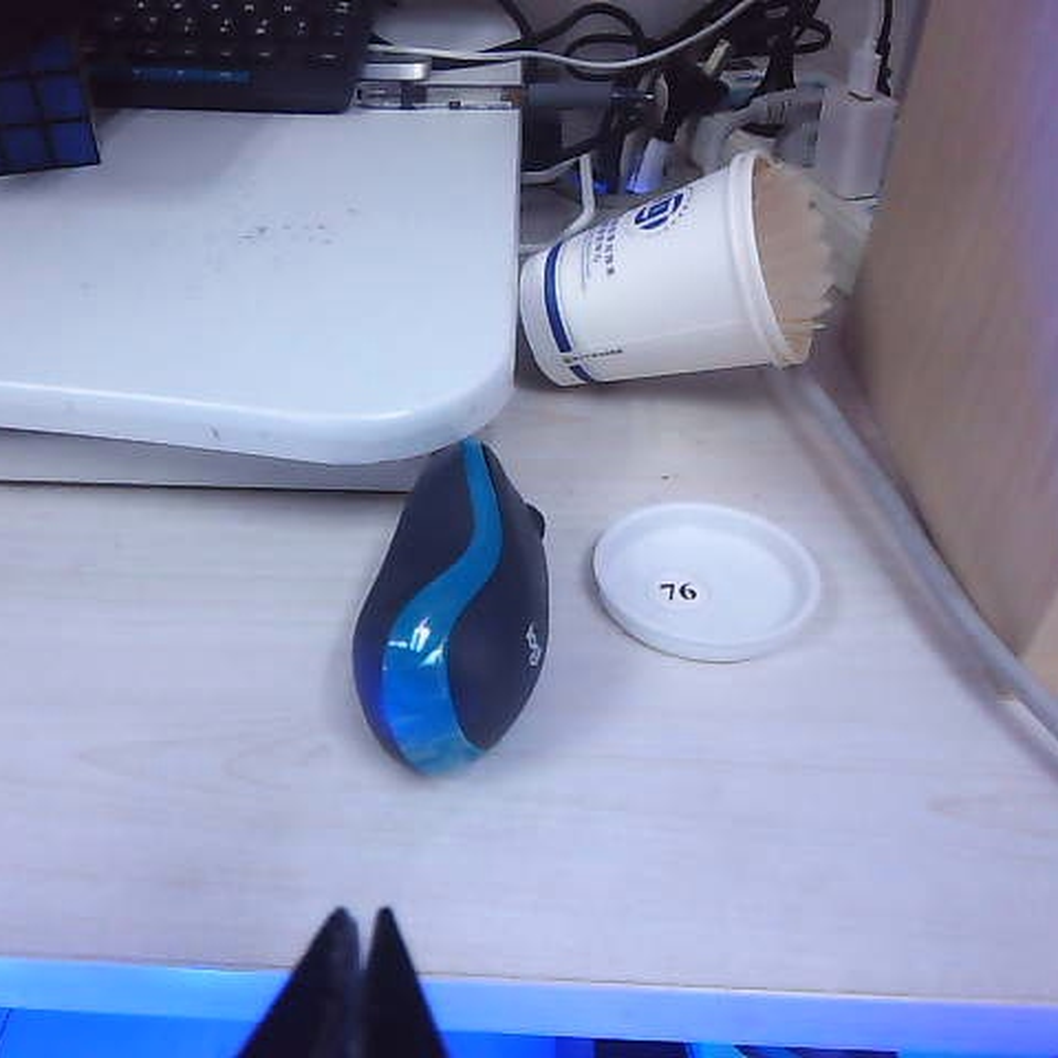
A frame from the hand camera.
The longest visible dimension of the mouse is 0.08 m.
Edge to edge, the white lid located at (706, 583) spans 0.07 m.
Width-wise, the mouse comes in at 0.05 m.
